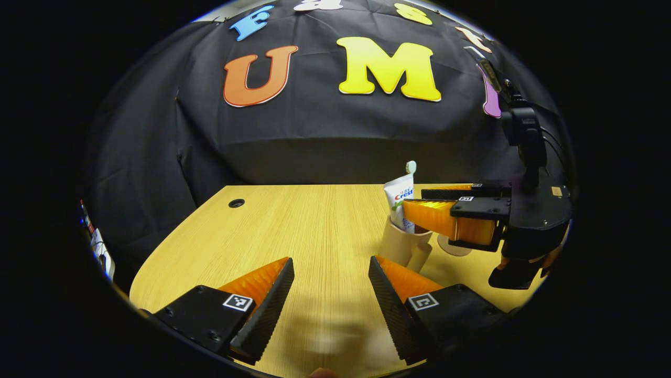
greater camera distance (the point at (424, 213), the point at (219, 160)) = the point at (219, 160)
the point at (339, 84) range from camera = 0.424 m
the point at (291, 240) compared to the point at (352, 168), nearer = the point at (291, 240)
